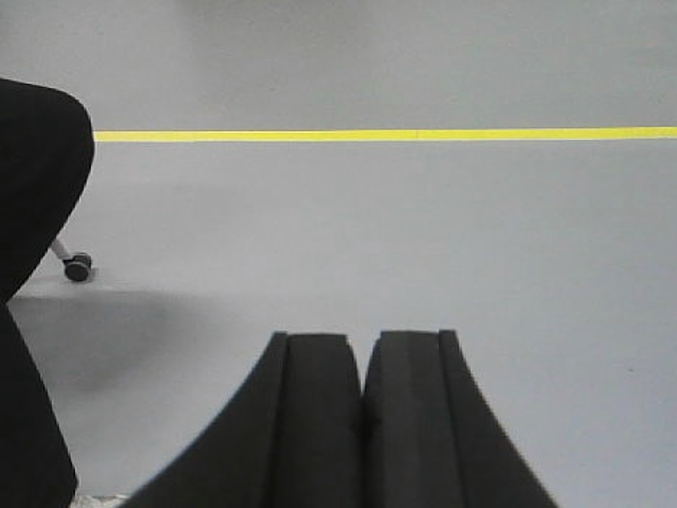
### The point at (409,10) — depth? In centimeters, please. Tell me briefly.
Roughly 244 cm.

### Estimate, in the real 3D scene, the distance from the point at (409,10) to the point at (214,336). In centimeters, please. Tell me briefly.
Straight line: 156 cm.

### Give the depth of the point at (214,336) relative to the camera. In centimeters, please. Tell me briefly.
I'd estimate 134 cm.

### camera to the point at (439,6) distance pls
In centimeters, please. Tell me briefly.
Its depth is about 243 cm.

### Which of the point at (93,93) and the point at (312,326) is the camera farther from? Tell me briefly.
That's the point at (93,93).

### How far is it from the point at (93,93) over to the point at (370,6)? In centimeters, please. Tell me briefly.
Straight line: 100 cm.

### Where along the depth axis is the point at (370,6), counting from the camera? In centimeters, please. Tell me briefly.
The camera is 250 cm from the point at (370,6).

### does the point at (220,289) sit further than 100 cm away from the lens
Yes

